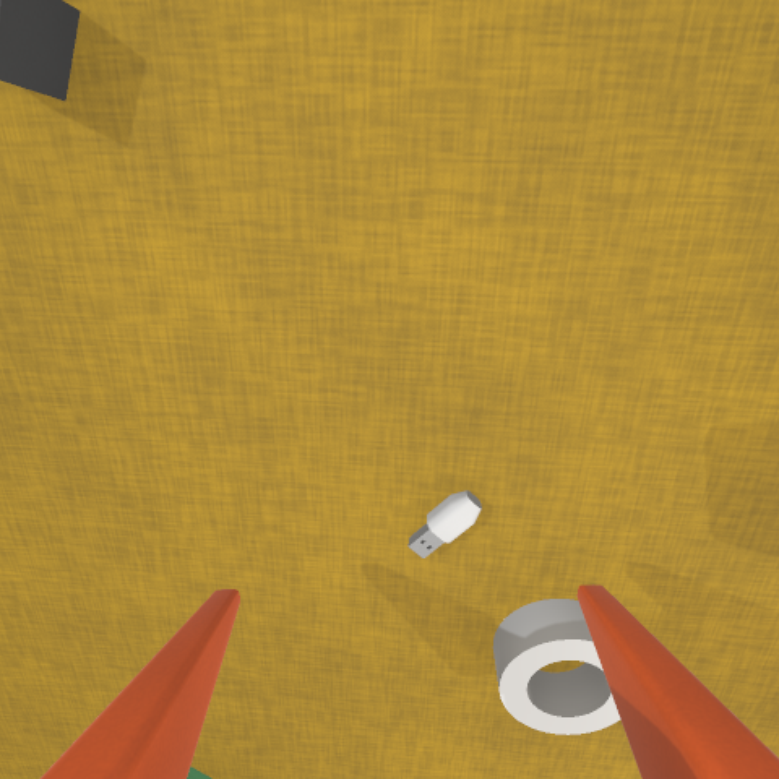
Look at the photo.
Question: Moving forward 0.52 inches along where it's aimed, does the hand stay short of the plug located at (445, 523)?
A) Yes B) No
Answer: A)

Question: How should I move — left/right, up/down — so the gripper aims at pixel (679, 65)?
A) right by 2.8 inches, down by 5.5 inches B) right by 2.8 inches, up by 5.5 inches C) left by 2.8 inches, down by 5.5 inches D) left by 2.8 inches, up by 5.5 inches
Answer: B)

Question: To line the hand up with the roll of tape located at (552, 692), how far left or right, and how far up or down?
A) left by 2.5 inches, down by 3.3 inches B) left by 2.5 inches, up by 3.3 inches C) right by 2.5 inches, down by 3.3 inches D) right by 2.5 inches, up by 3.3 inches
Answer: C)

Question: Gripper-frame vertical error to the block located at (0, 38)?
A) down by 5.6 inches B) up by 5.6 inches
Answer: B)

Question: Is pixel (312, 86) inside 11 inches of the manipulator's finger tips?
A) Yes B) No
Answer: A)

